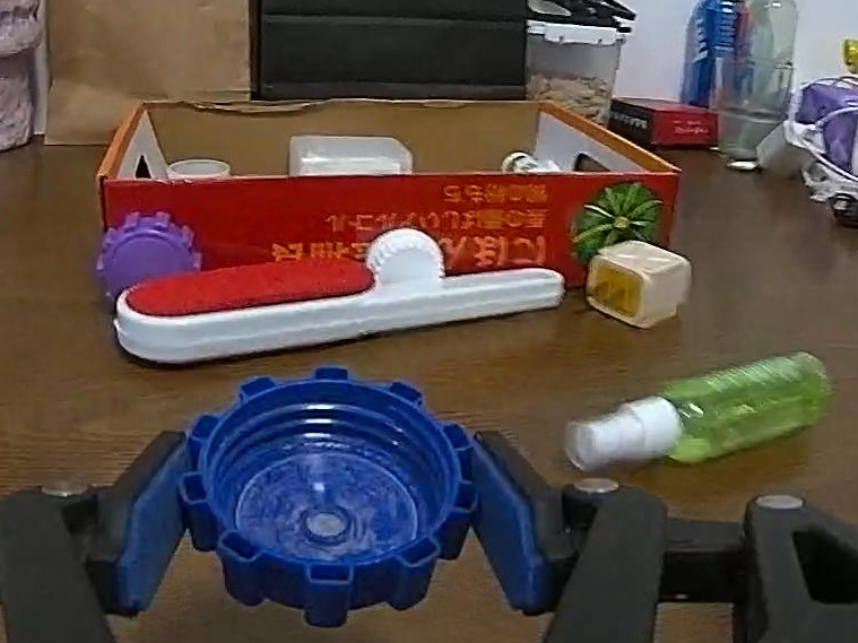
If a function returns true when its first argument is nearer the camera, does `check(the white cap seen at (x=642, y=429), the blue cap seen at (x=328, y=491))` return true?
Answer:
no
When rendering a z-buffer whose values increase with distance from the camera, which has the smaller value, the blue cap seen at (x=328, y=491) or the white cap seen at (x=642, y=429)?
Answer:
the blue cap
If the photo is flipped horizontally, on which side of the blue cap seen at (x=328, y=491) would the white cap seen at (x=642, y=429) appear: left or right?
Answer:
left
